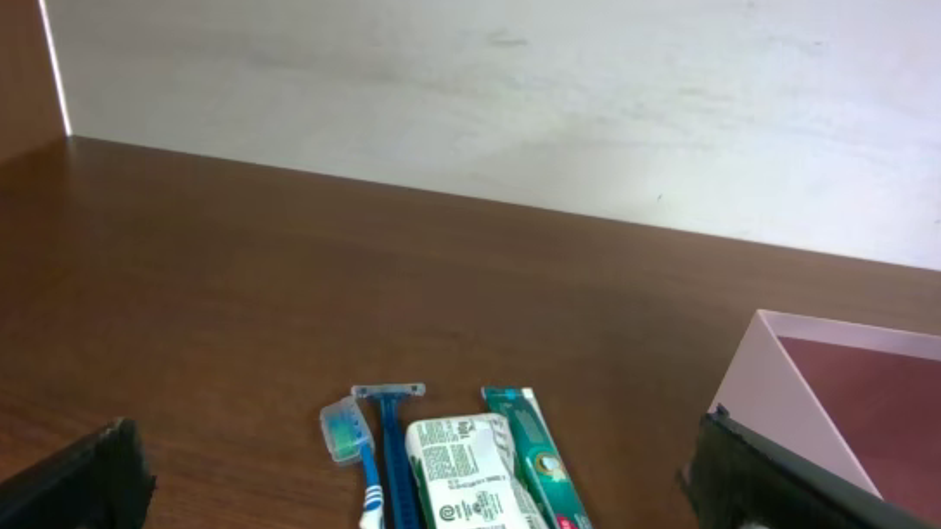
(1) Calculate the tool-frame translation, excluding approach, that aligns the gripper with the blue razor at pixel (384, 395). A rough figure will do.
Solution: To line the gripper up with the blue razor at pixel (384, 395) in its own frame, it should move 2 centimetres left and 16 centimetres down.
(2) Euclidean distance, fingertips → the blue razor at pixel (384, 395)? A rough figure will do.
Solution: That's about 26 centimetres.
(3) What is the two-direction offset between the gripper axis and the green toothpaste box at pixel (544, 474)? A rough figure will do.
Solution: Move the gripper 6 centimetres right and 16 centimetres down.
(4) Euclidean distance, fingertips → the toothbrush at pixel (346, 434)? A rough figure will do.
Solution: That's about 23 centimetres.
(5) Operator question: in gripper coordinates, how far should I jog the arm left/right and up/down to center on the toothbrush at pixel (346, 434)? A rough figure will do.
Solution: To center the toothbrush at pixel (346, 434) on the tool axis, the gripper moves 4 centimetres left and 16 centimetres down.
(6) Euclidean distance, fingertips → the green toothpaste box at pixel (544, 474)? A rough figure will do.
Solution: That's about 22 centimetres.
